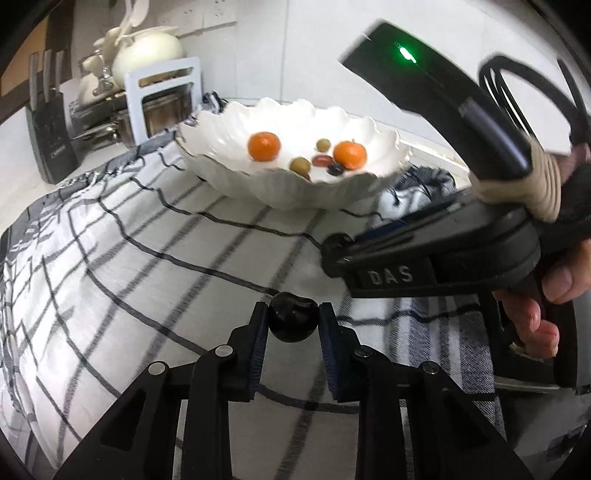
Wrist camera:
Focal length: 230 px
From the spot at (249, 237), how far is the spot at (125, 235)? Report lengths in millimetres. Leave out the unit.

135

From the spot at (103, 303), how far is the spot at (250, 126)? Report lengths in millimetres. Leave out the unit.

316

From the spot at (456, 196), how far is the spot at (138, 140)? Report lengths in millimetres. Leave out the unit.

444

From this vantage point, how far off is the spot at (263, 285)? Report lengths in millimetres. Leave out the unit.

167

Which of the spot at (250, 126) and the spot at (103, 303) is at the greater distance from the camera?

spot at (250, 126)

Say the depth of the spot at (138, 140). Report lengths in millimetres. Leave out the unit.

296

